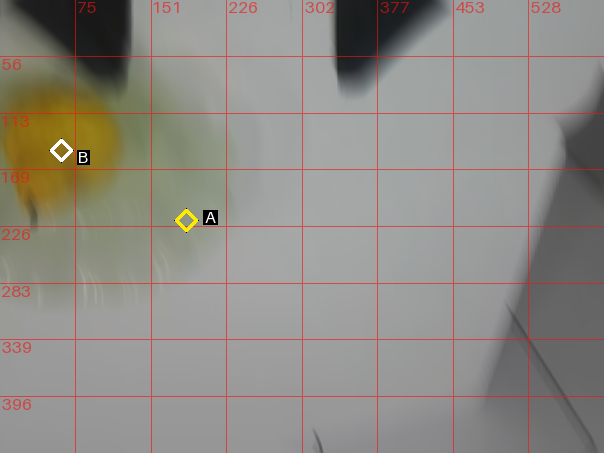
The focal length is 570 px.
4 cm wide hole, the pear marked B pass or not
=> No.
